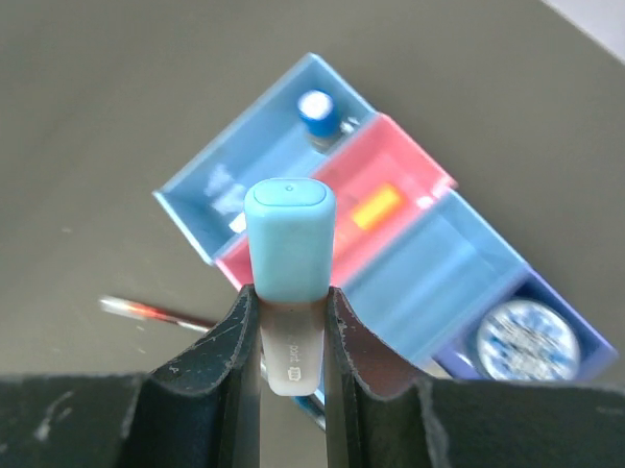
**Question:** Work out how far the light blue bar at pixel (289, 243) is from pixel (153, 187). [cm]
**Answer:** Straight-line distance, the light blue bar at pixel (289, 243) to pixel (153, 187): 33.5 cm.

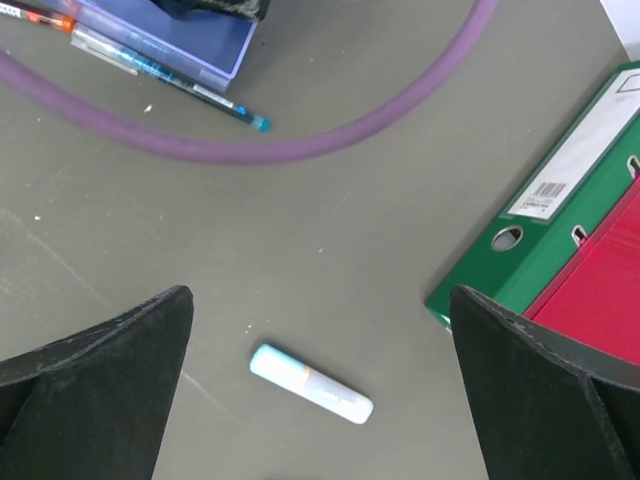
**Question:** Work out how far pixel (626, 91) is from the light blue bar at pixel (309, 384). [cm]
**Answer:** Straight-line distance, pixel (626, 91) to the light blue bar at pixel (309, 384): 38.9 cm.

